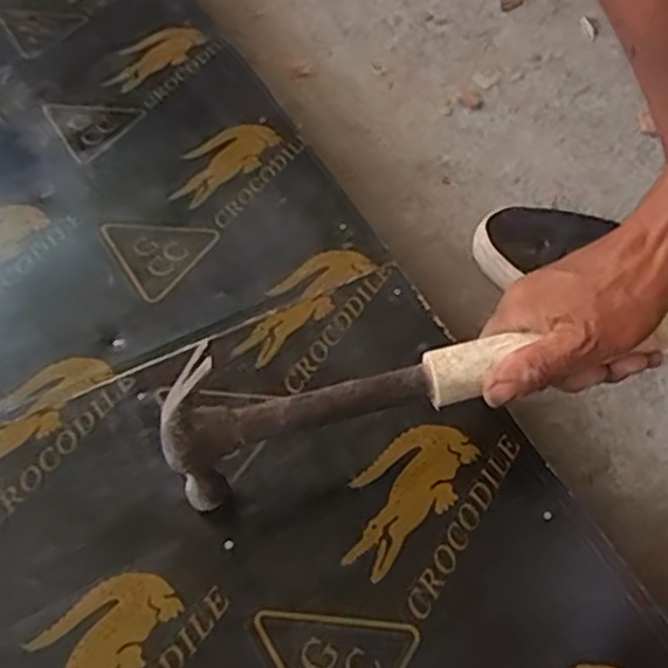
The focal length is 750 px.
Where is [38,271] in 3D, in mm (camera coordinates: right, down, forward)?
(-217, -44, 591)

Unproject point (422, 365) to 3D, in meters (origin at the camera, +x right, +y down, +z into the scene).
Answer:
(0.052, 0.019, 0.433)

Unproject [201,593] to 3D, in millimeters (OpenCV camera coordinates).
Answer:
(-74, 148, 429)

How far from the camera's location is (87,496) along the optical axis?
47.3 centimetres

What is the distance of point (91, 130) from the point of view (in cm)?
69.0

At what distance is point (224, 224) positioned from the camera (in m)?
0.608

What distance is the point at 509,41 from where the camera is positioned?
840 mm

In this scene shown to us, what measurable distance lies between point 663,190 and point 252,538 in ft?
0.998

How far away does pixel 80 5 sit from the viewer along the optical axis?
0.825m

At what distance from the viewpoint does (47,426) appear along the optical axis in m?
0.509

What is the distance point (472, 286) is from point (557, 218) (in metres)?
0.092

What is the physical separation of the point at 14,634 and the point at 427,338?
1.009 ft

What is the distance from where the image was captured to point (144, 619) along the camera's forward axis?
1.389 feet

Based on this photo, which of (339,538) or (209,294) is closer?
(339,538)

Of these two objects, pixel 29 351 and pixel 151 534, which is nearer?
pixel 151 534

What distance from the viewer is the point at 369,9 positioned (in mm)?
906

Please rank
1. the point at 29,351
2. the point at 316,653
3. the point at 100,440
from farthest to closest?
the point at 29,351 → the point at 100,440 → the point at 316,653

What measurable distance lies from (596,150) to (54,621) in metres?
0.611

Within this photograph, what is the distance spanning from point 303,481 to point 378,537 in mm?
60

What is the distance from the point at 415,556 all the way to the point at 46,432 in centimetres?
25.3

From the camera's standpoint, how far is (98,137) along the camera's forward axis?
68.3 cm

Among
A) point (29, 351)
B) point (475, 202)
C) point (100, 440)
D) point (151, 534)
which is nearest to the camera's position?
point (151, 534)

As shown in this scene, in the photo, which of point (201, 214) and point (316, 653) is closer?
point (316, 653)
